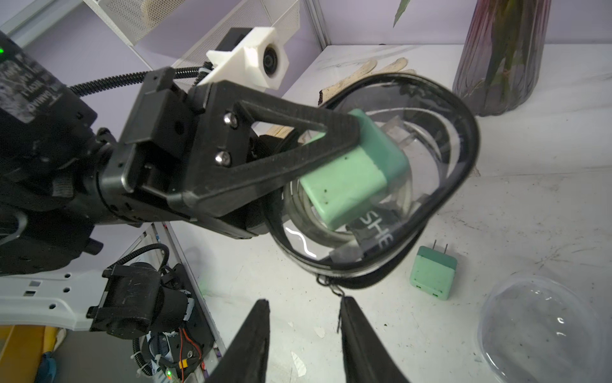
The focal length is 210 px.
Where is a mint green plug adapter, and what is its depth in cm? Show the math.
Position in the image: (345, 186)
Edges: (314, 206), (386, 135)
Size in pixels = sqrt((386 - 314)^2 + (206 - 135)^2) = 101 px
Physical size ≈ 4.5 cm
Distance from the camera = focal length * physical size / size in pixels = 210 * 4.5 / 101 = 9.4 cm
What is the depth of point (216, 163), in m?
0.098
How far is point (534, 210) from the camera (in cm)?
26.3
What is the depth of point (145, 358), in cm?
38.5
